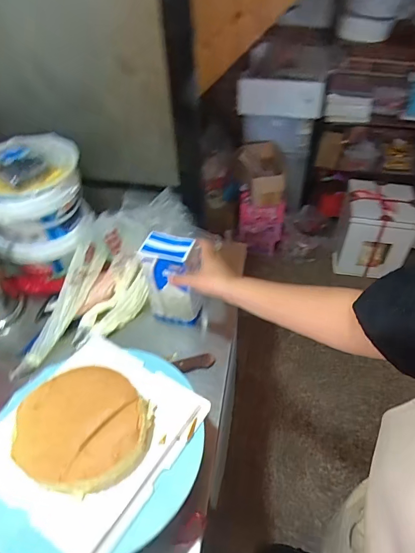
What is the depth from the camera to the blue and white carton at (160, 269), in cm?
76.3
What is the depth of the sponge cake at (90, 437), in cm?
49.3
